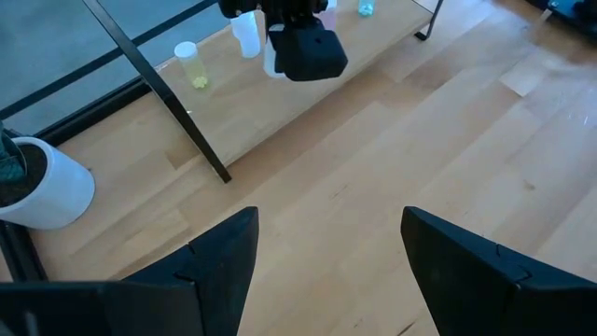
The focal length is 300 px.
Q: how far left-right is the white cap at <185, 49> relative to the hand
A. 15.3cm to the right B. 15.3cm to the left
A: B.
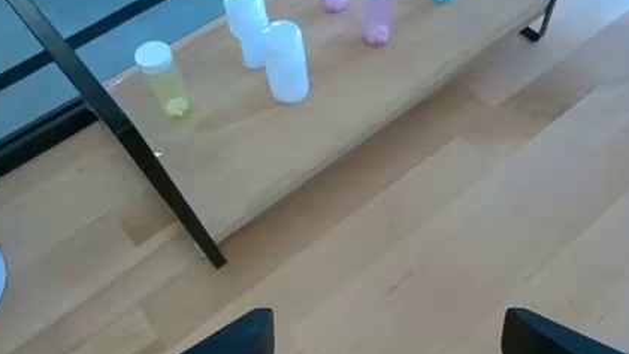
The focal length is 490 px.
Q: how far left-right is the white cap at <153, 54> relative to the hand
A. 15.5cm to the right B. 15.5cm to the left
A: B.
